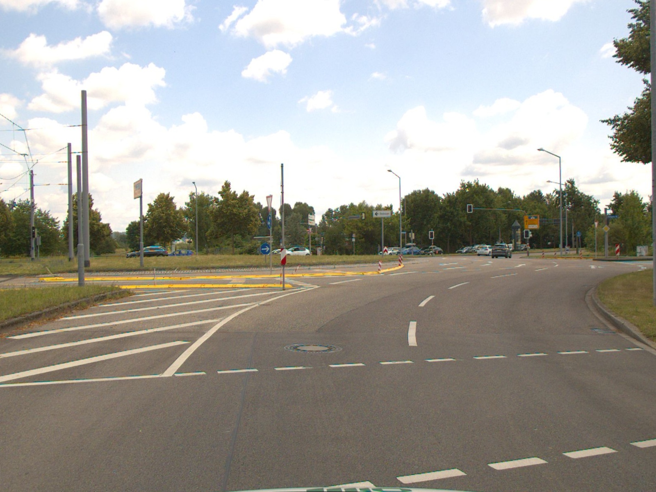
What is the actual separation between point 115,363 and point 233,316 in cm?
517

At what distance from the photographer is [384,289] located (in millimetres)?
20905

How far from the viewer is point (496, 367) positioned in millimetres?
8264

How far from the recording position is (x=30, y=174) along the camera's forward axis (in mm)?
64798

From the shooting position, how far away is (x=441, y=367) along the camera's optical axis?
8.23m

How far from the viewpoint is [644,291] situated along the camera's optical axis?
18514 millimetres

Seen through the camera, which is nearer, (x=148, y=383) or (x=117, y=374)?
(x=148, y=383)

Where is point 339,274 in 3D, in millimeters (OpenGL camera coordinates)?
(494, -1149, -28190)

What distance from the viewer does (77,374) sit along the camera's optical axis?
7640mm

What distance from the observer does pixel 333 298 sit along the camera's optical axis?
57.8 ft

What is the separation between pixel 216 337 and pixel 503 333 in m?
4.82

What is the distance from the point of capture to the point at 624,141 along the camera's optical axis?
2146 centimetres

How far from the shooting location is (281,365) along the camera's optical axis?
812 cm

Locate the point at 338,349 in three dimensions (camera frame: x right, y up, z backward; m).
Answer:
(0.16, -1.41, -9.49)

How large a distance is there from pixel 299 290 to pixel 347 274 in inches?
339

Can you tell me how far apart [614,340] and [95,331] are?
28.2ft

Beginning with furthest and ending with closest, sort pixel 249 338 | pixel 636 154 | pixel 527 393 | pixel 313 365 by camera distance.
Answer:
pixel 636 154 > pixel 249 338 > pixel 313 365 > pixel 527 393

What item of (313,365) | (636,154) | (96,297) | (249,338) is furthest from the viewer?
(636,154)

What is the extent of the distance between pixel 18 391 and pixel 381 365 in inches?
163

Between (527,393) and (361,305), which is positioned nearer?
(527,393)

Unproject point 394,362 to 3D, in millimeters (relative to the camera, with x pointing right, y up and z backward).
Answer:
(843, -1419, -8470)

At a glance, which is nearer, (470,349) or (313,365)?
(313,365)

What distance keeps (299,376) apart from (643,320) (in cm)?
772
